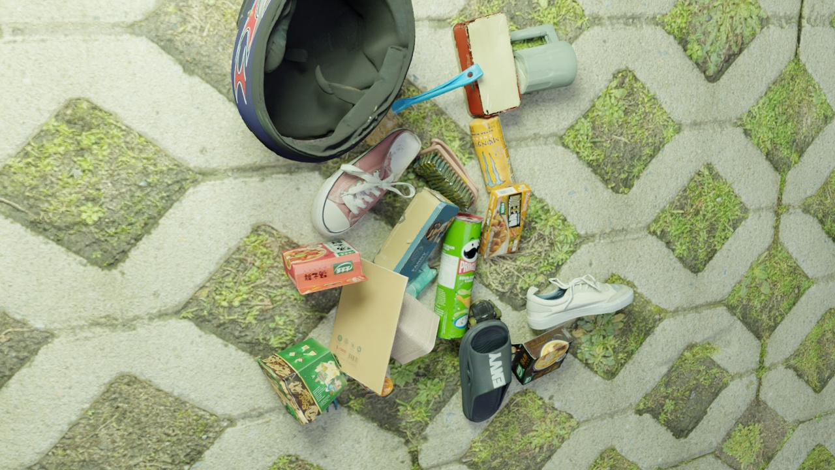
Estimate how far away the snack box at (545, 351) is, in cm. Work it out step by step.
Endpoints: (511, 368), (571, 339)
Physical size ≈ 13.8 cm
Size in the image = √((571 - 511)² + (368 - 339)²) = 67 px
Focal length ≈ 600 px
Distance from the camera = focal length × physical size / size in the image = 600 × 13.8 / 67 = 123.6 cm
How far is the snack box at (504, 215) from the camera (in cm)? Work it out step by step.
Endpoints: (514, 184), (497, 255)
Physical size ≈ 13.8 cm
Size in the image = √((514 - 497)² + (255 - 184)²) = 73 px
Distance from the camera = focal length × physical size / size in the image = 600 × 13.8 / 73 = 113.4 cm
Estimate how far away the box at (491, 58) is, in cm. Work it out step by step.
Endpoints: (478, 17), (498, 113)
Physical size ≈ 17.3 cm
Size in the image = √((498 - 478)² + (113 - 17)²) = 98 px
Distance from the camera = focal length × physical size / size in the image = 600 × 17.3 / 98 = 105.9 cm
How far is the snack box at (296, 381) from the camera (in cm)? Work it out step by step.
Endpoints: (289, 347), (326, 410)
Physical size ≈ 12.9 cm
Size in the image = √((326 - 289)² + (410 - 347)²) = 73 px
Distance from the camera = focal length × physical size / size in the image = 600 × 12.9 / 73 = 106.0 cm
